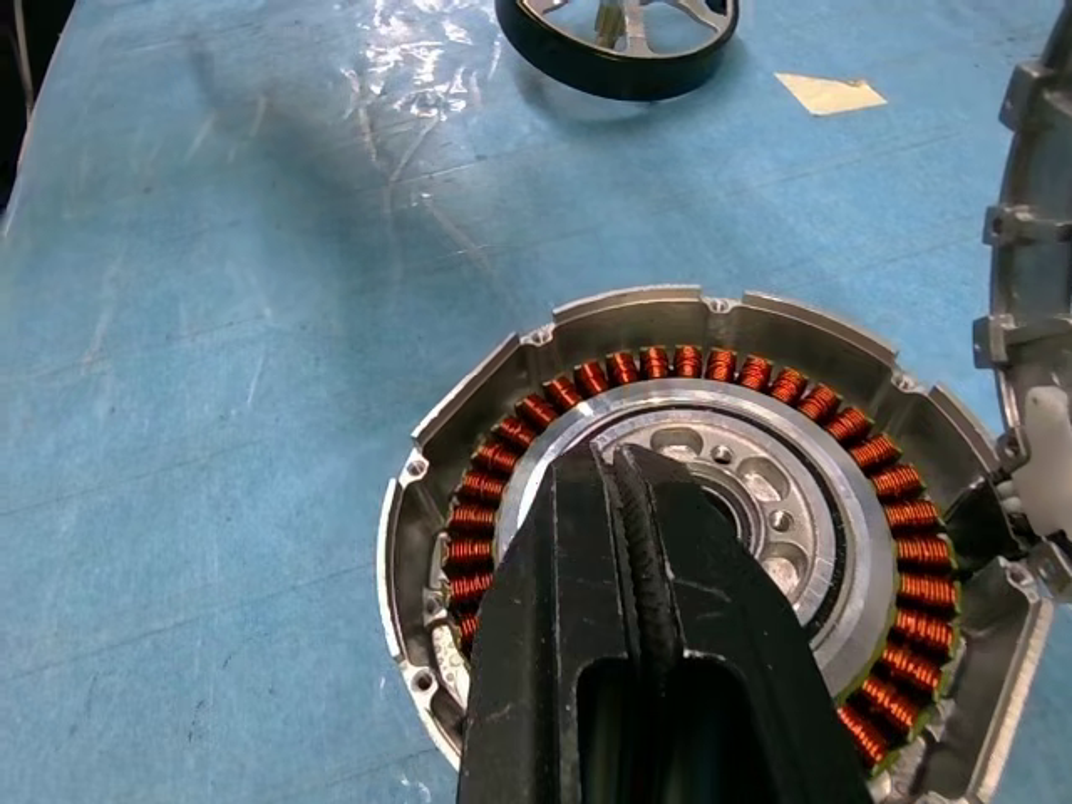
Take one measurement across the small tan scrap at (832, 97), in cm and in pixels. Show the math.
Physical size ≈ 3.0 cm
Opposite edges: (791, 93), (885, 103)
Size in pixels = √((885 − 791)² + (103 − 93)²) = 95 px
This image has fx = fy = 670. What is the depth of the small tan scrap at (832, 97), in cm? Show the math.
Depth = focal length × physical size ÷ size in pixels = 670 × 3.0 ÷ 95 = 21.2 cm
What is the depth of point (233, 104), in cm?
25.4
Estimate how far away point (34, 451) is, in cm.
16.5
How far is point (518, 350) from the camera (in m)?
0.125
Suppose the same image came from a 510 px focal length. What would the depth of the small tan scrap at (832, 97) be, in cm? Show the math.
Depth = focal length × physical size ÷ size in pixels = 510 × 3.0 ÷ 95 = 16.1 cm
